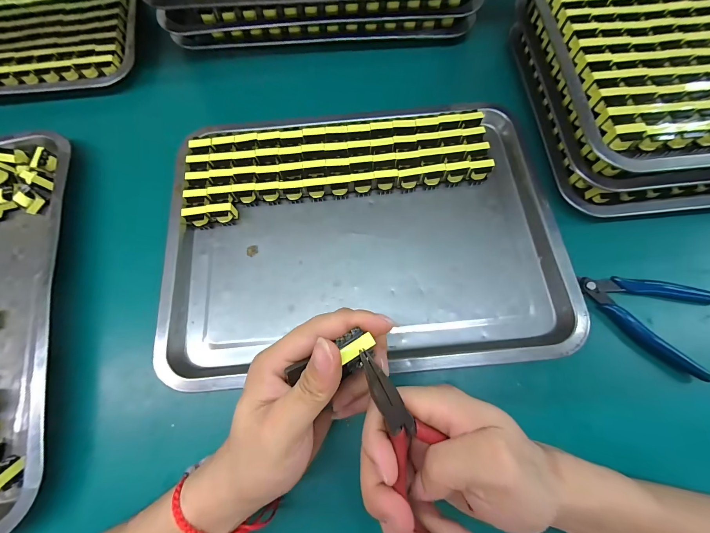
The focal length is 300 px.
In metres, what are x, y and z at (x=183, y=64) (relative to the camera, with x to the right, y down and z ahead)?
(-0.235, -0.277, 0.410)

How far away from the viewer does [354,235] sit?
314 mm

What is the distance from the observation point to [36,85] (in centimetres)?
37.4

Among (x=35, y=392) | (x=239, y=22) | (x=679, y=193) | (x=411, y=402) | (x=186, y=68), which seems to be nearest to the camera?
(x=411, y=402)

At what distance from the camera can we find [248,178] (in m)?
0.31

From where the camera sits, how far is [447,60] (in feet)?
1.41

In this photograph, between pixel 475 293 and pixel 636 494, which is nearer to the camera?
pixel 636 494

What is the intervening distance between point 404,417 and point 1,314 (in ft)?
1.30

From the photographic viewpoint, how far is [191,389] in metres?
0.25

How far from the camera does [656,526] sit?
0.17 m

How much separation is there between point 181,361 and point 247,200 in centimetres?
16.8

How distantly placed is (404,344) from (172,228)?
25.6 centimetres

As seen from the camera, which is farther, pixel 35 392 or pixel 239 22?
pixel 239 22

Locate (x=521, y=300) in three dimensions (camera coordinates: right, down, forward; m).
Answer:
(0.157, 0.032, 0.282)

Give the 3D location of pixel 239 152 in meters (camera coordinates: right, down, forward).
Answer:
(-0.123, -0.122, 0.320)

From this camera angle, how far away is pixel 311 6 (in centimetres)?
35.4

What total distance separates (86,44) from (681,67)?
2.119 feet

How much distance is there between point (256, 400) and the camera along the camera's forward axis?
0.17m

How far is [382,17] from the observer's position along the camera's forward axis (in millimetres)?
369

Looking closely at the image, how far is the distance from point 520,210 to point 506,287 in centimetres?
8.5

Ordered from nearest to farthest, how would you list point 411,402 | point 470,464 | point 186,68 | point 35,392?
point 470,464
point 411,402
point 35,392
point 186,68

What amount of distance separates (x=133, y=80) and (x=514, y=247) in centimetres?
52.0

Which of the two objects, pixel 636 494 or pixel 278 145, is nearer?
pixel 636 494
